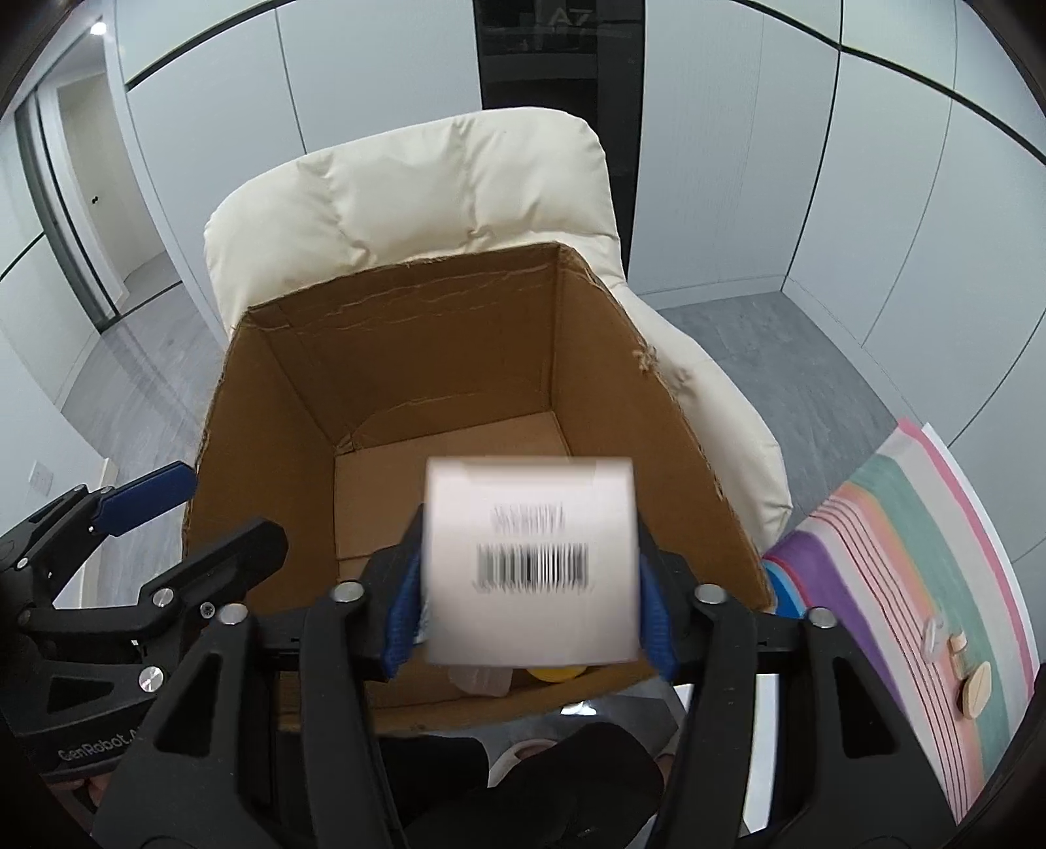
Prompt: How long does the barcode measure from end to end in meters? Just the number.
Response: 0.024

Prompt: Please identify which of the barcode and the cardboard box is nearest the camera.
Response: barcode

